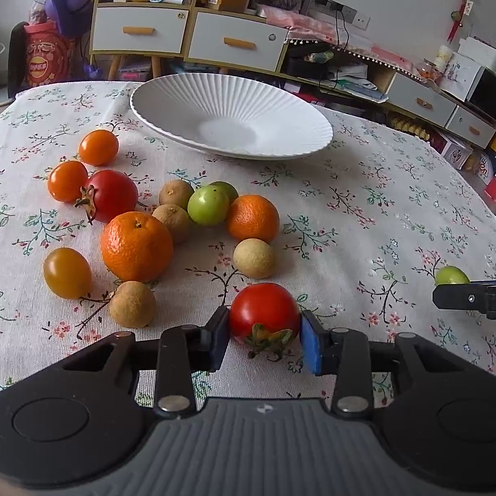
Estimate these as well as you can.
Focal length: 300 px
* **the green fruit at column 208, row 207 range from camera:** 186 millimetres.
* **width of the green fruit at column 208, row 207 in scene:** 26 millimetres.
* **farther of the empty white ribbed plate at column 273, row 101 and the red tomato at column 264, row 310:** The empty white ribbed plate.
